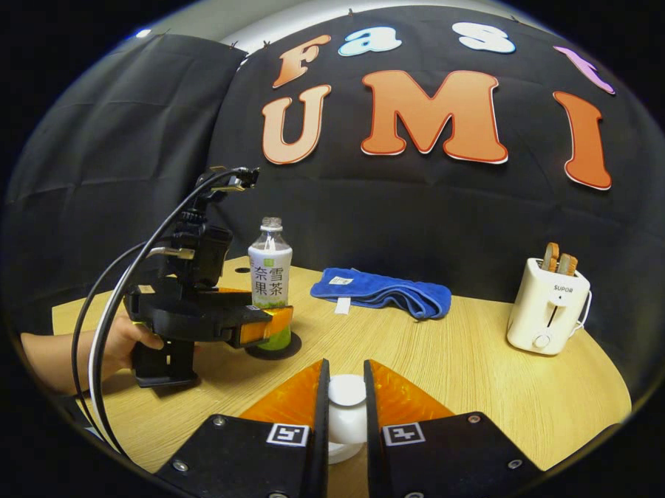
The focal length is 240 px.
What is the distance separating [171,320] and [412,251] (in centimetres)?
51.5

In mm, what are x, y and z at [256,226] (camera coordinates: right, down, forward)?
(-269, -90, 796)

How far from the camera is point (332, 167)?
59.8 cm

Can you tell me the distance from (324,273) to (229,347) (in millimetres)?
387

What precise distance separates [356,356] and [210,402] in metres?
0.217

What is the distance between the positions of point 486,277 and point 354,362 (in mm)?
386

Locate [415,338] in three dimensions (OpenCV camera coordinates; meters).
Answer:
(0.141, 0.172, 0.357)

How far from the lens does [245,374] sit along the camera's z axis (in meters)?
0.254

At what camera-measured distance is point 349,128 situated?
0.546 metres

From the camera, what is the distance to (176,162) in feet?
2.471

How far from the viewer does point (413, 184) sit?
50.1 cm

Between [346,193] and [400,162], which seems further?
[346,193]

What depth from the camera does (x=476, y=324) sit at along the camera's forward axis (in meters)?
0.383

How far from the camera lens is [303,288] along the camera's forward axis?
58.3cm

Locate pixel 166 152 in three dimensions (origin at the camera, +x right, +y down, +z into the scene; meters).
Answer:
(-0.697, -0.468, 0.723)

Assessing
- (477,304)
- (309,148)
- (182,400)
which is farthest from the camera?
(309,148)

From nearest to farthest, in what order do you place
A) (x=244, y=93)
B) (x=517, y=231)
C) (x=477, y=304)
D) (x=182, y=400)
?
1. (x=182, y=400)
2. (x=517, y=231)
3. (x=477, y=304)
4. (x=244, y=93)

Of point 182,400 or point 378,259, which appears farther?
point 378,259

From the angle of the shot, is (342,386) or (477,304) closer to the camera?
(342,386)

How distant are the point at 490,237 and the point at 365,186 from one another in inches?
13.09

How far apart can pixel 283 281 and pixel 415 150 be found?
440 millimetres

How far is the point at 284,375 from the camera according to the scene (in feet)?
0.861

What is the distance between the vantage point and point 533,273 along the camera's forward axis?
26.8 centimetres
